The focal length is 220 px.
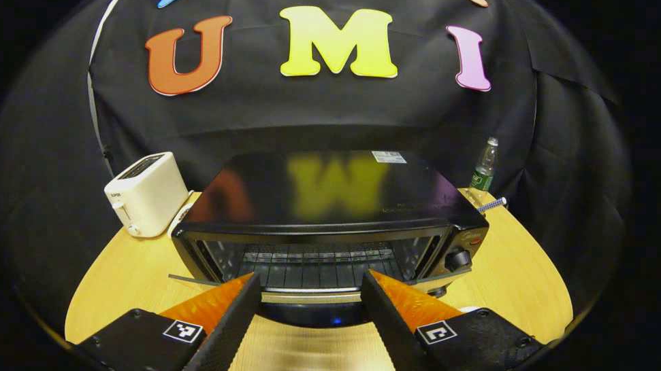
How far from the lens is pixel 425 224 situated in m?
0.172

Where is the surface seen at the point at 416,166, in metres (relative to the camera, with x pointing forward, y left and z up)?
(0.280, -0.118, 0.030)

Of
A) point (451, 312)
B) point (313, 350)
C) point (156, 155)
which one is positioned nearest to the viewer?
point (451, 312)

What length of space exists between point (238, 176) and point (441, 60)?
2.116 feet

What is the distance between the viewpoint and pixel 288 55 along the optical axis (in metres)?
0.455

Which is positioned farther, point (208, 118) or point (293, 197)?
point (208, 118)

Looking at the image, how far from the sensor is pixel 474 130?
60.6 cm

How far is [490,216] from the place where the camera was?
0.442 meters

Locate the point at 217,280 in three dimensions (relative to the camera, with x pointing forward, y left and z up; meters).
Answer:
(0.199, 0.126, -0.121)

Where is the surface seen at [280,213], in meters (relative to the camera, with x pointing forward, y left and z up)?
(0.180, 0.042, -0.027)

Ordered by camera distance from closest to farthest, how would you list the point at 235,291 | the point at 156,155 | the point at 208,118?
1. the point at 235,291
2. the point at 156,155
3. the point at 208,118

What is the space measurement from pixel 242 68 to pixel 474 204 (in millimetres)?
724

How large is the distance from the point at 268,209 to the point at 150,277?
1.056ft

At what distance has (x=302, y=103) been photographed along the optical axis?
20.63 inches

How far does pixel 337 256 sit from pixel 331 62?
50.9 centimetres

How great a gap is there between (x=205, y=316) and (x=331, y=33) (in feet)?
2.095

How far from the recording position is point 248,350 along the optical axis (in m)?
0.184

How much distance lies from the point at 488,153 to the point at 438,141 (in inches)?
7.78

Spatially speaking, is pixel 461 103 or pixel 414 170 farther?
pixel 461 103

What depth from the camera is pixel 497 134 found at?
62.1 centimetres

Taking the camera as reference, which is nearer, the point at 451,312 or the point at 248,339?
the point at 451,312

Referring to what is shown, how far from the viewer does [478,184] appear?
0.470m

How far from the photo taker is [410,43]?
456mm
